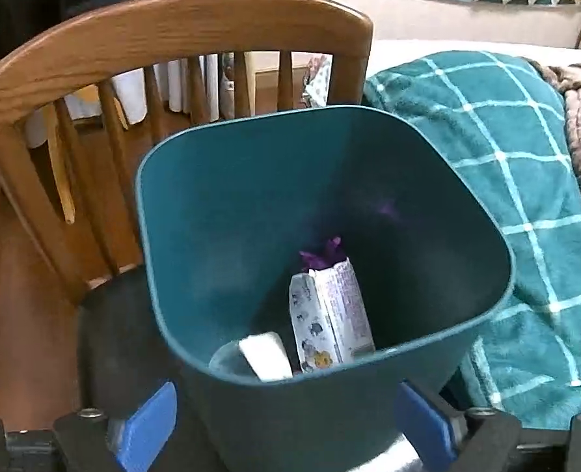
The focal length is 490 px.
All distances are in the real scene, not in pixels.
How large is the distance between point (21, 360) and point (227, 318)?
2.536 feet

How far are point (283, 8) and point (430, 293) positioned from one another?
1.100 ft

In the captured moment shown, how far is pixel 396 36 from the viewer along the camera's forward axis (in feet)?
5.496

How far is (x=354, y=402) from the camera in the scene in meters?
0.278

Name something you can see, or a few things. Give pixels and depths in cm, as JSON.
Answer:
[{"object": "teal checked blanket", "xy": [520, 202], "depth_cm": 53.8}, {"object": "wooden chair", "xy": [169, 26], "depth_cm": 47.7}, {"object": "dark teal bin", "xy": [228, 202], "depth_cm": 41.8}]

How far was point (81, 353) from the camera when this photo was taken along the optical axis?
1.839ft

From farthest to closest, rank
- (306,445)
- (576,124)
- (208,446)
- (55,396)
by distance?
1. (55,396)
2. (576,124)
3. (208,446)
4. (306,445)

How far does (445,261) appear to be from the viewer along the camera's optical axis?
36.5 cm

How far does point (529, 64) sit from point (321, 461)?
74.6 centimetres

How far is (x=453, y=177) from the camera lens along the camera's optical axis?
0.337 metres

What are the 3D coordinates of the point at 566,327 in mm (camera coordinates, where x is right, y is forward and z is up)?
(307, 471, -97)

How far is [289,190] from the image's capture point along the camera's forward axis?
1.421 feet

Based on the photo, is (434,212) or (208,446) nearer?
(434,212)

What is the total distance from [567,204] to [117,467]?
599mm

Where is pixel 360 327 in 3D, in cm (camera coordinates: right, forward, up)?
(6.8, 46.1, -8.7)

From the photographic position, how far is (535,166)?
563 millimetres

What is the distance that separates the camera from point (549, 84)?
0.718 meters

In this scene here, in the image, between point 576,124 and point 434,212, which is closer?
point 434,212
